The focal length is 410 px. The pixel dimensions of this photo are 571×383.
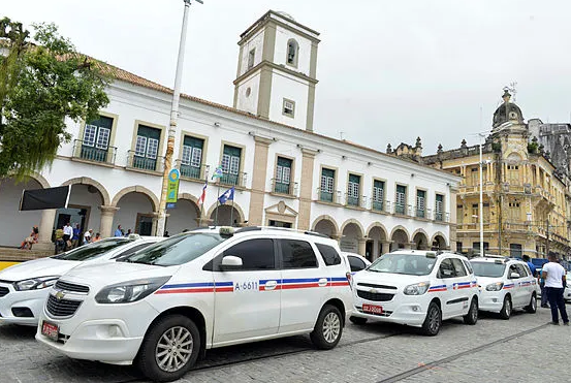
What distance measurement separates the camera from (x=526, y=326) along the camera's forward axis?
10704 millimetres

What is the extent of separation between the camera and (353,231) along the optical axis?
3046 centimetres

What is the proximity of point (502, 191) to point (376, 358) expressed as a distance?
40887 millimetres

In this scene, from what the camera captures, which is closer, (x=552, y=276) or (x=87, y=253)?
(x=87, y=253)

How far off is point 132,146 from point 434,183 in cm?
2434

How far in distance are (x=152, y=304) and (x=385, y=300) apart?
523 centimetres

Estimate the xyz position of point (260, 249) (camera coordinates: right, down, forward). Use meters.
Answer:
(-0.36, 0.84, 5.91)

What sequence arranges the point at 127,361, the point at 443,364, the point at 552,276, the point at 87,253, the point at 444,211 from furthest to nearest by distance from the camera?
the point at 444,211
the point at 552,276
the point at 87,253
the point at 443,364
the point at 127,361

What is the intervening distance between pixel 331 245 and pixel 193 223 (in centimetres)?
1743

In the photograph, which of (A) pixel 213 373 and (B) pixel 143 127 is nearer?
(A) pixel 213 373

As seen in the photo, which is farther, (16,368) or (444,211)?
(444,211)

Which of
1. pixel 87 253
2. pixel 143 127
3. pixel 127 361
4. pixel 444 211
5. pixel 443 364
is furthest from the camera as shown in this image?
pixel 444 211

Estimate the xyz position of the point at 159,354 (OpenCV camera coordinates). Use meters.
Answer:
(-1.42, 1.84, 4.63)

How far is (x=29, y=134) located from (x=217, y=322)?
8974 millimetres

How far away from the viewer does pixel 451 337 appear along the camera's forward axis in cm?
862

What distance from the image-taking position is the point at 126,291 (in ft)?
14.8

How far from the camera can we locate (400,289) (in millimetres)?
8224

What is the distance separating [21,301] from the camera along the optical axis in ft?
20.3

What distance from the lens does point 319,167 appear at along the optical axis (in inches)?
1057

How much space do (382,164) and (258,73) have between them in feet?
37.1

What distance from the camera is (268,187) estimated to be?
962 inches

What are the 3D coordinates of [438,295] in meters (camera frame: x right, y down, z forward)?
(3.29, 2.24, 8.77)

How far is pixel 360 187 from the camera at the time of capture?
2903 cm
